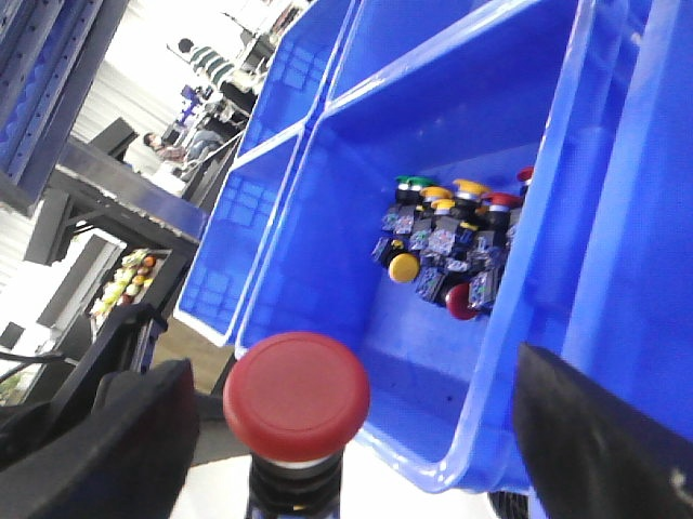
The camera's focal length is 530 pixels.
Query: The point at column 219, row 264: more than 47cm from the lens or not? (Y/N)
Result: Y
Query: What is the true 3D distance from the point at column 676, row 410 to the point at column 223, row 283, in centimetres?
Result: 92.1cm
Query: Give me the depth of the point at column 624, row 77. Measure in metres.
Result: 0.301m
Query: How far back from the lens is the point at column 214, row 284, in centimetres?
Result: 106.1cm
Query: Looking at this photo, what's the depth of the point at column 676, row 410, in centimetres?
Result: 23.7cm
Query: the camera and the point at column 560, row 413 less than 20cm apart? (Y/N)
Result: Y
